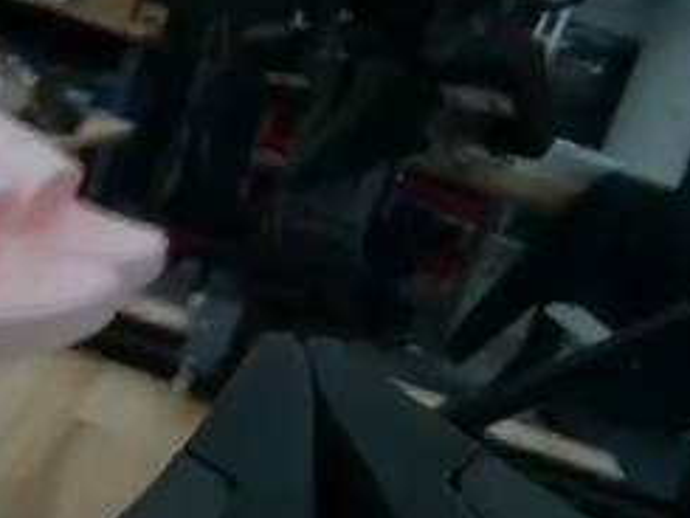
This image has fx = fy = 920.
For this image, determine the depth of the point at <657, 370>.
about 765 millimeters
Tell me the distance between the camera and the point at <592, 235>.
about 2410 millimeters
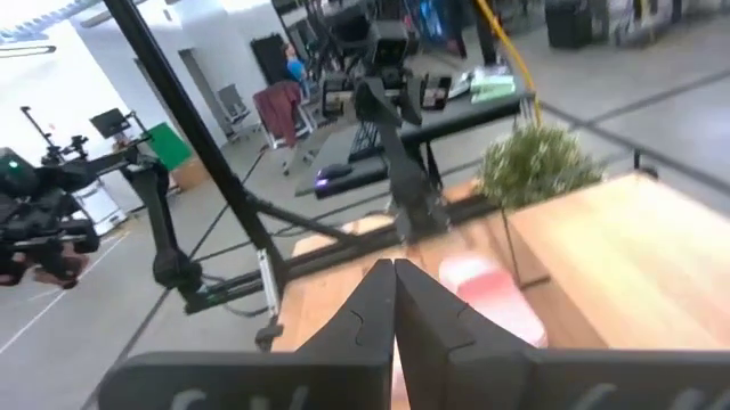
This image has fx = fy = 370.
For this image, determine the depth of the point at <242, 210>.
about 818 millimeters
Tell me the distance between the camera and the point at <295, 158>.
about 4643 millimeters
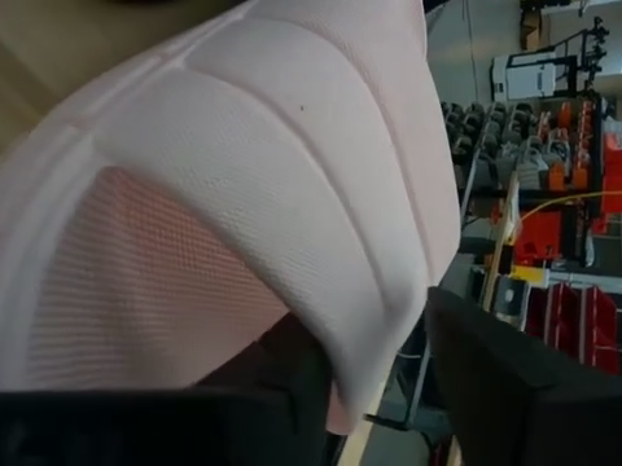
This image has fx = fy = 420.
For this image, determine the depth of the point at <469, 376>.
about 76 millimeters
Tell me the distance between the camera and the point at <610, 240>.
about 4312 millimeters
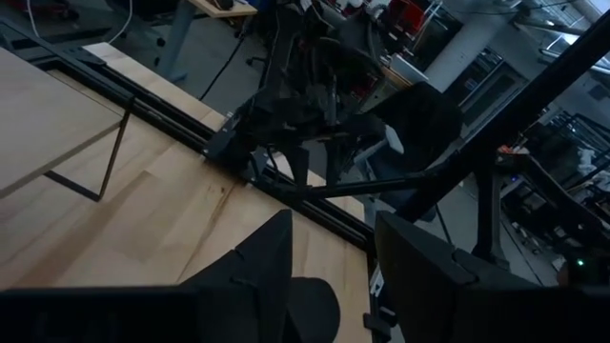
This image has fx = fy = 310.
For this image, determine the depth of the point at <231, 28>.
about 3978 millimeters
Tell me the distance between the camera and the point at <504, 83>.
about 4874 millimeters
